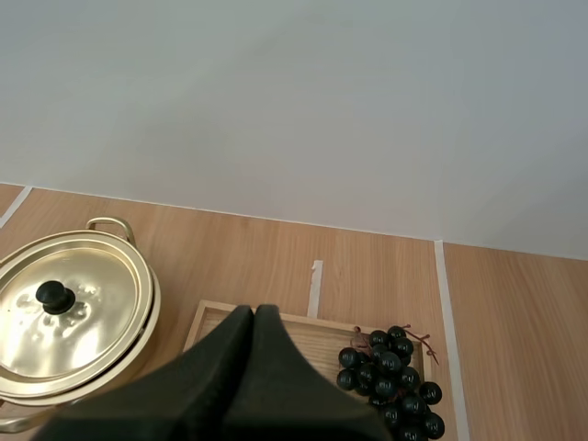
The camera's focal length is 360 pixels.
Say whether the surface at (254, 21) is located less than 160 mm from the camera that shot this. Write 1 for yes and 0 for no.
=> 0
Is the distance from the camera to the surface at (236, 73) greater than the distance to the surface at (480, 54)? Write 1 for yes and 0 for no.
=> 1
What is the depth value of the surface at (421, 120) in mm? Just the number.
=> 357
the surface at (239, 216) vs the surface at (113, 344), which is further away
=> surface at (239, 216)
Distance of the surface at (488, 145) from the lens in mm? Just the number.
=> 369
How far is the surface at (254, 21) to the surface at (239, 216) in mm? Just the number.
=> 277
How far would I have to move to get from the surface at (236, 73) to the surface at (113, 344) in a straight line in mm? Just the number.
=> 285
